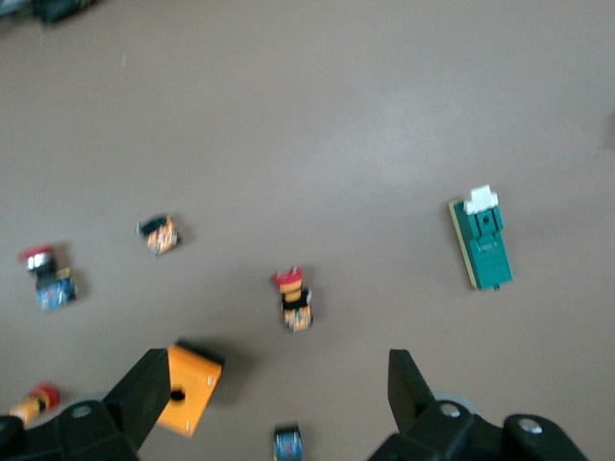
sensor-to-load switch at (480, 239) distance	47.2 cm
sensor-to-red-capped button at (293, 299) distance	47.8 cm
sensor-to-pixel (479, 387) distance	52.1 cm
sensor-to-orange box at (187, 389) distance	44.4 cm
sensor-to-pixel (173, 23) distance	47.2 cm
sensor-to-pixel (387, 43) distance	48.2 cm
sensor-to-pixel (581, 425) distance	52.8 cm
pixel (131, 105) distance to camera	47.8 cm
